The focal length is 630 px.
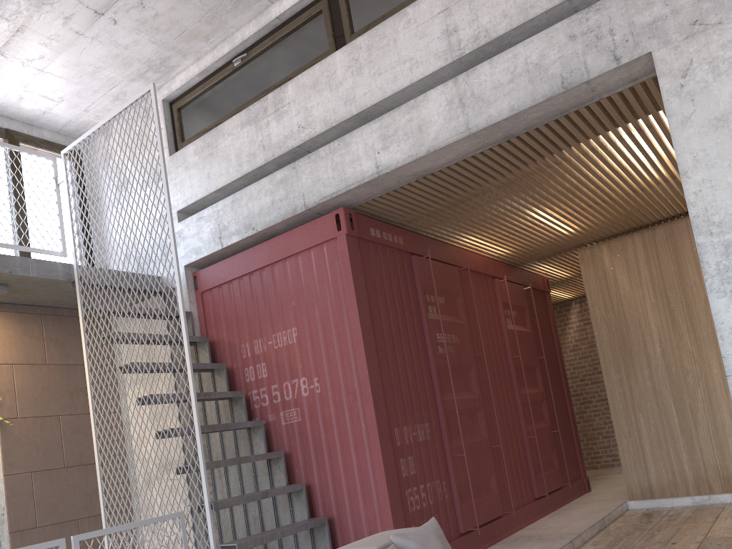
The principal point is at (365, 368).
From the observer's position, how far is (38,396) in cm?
591

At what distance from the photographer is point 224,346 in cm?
595

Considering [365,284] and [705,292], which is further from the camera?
[705,292]

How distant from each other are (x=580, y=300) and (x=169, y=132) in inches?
319

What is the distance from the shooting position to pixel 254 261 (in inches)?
224

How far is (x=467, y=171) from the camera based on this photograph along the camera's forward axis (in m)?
4.98

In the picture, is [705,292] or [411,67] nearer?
[411,67]

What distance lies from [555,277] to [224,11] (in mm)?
5958

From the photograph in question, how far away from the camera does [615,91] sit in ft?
13.4

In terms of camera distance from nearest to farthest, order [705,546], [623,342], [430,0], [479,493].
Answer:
1. [430,0]
2. [705,546]
3. [479,493]
4. [623,342]

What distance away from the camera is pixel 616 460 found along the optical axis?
1131 centimetres

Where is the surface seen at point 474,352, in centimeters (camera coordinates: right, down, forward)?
(115, -18, 668)

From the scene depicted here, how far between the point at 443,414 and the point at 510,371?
1926 mm

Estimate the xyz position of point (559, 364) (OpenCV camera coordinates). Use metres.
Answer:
(2.73, -0.07, 8.84)

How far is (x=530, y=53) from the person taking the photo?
408cm

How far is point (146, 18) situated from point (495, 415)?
4.99 m

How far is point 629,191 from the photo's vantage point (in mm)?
6179

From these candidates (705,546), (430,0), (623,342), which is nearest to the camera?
(430,0)

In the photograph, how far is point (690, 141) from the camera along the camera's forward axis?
11.6 ft

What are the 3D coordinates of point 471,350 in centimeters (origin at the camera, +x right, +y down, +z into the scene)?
(110, -19, 653)

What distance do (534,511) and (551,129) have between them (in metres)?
4.22

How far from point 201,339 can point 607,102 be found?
387 centimetres

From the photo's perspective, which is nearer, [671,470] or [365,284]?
[365,284]
